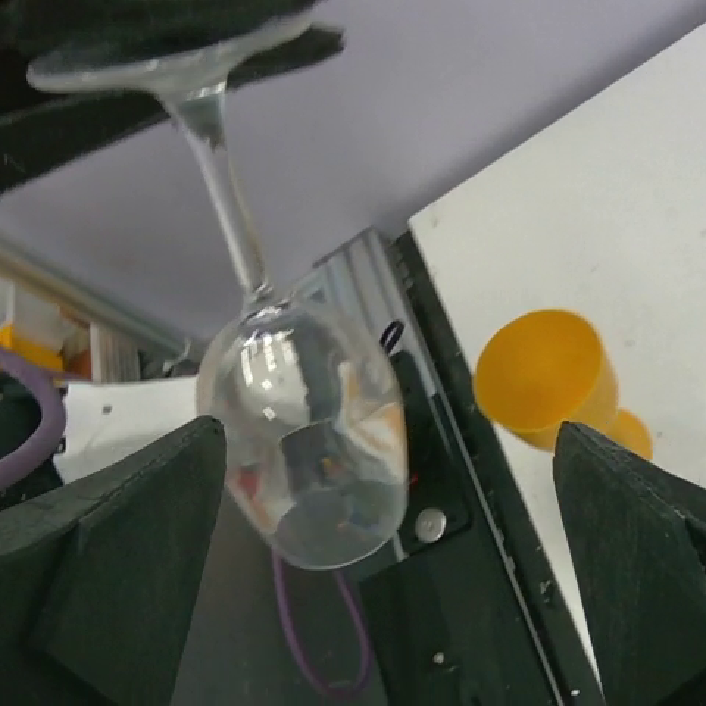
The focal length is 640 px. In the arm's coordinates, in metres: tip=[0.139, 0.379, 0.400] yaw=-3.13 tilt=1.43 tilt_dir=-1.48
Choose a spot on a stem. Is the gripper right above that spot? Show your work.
Stem: at (196, 109)
Spot straight below the gripper: (679, 627)
Offset right in the picture ≈ -0.029 m
Offset up in the picture ≈ 0.077 m
Picture right, in the arm's axes = (cos(yaw), sin(yaw)) = (cos(-3.13), sin(-3.13)) = (-1.000, -0.012)
Picture up, in the arm's axes = (-sin(yaw), cos(yaw)) = (0.012, -1.000)
Move = offset right × picture right + offset up × picture up = -0.029 × (-1.000, -0.012) + 0.077 × (0.012, -1.000) = (0.030, -0.077) m
New position = tip + move = (0.139, 0.379) + (0.030, -0.077) = (0.169, 0.302) m
Distance to move = √(0.030² + (-0.077)²) = 0.083 m
Lined up (within 0.02 m)? 0.083 ≥ 0.02, so no
